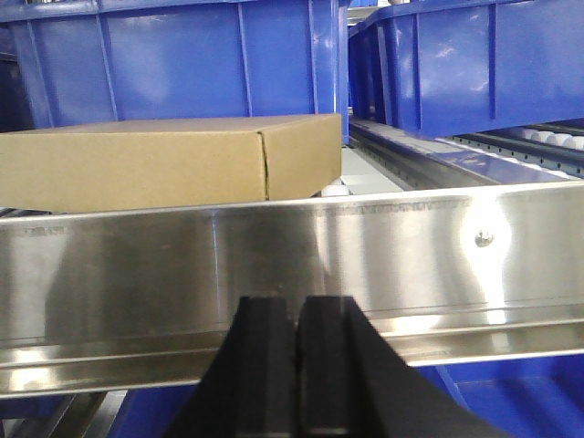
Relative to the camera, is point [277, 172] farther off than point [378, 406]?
Yep

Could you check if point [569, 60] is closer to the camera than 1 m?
Yep

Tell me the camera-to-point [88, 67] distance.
Estimated at 0.458 m.

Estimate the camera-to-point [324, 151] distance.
0.372 m, roughly.

